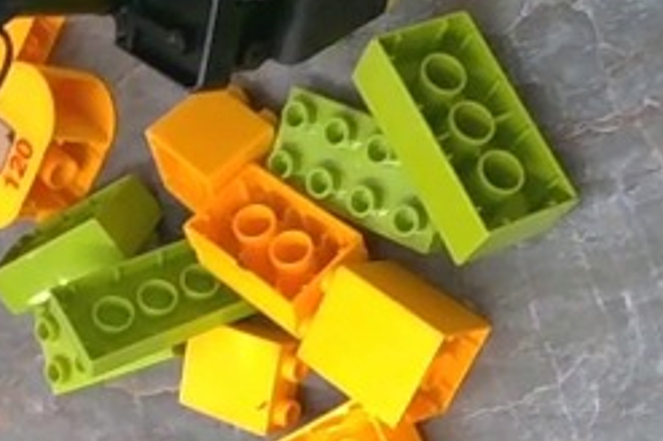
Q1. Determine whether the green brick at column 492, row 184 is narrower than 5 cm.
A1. yes

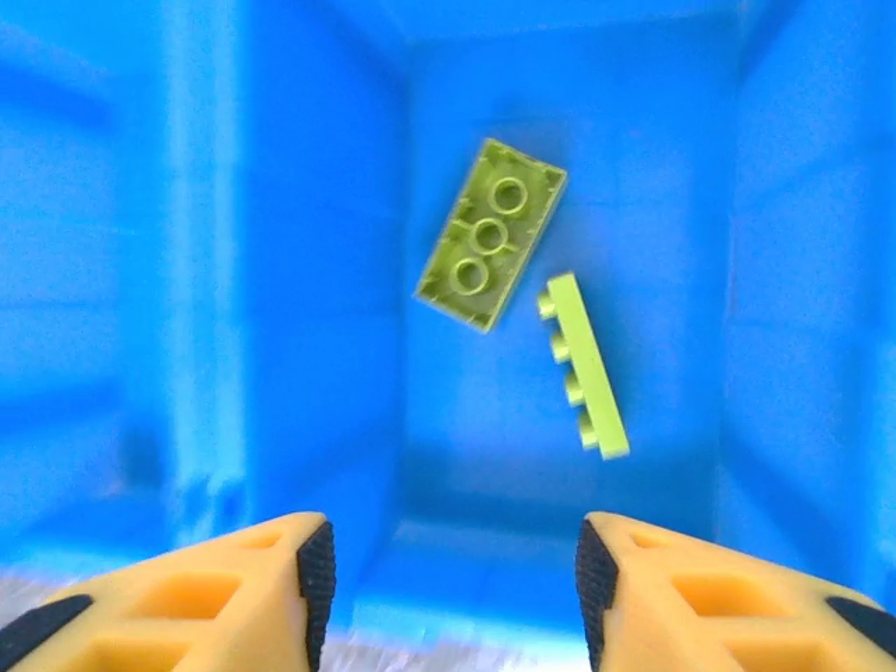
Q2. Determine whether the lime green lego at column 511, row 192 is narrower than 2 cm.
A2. no

